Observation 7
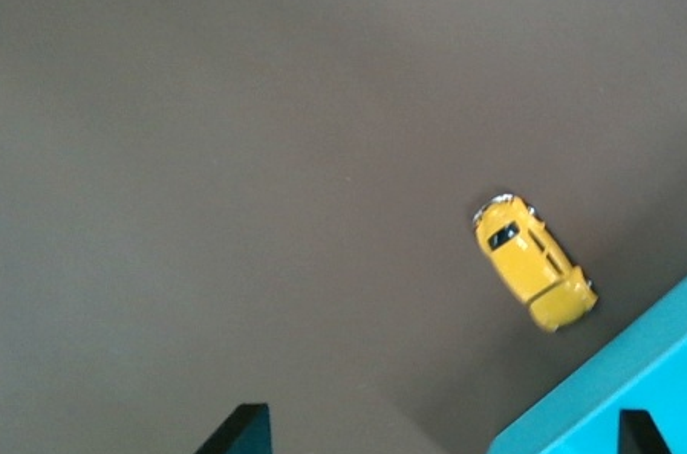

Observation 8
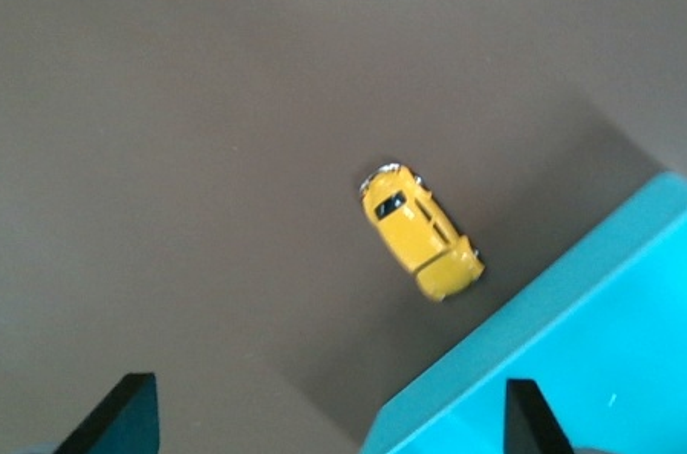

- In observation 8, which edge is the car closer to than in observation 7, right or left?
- Left
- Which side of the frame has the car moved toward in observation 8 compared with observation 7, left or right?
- Left
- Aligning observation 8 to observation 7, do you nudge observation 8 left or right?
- Right
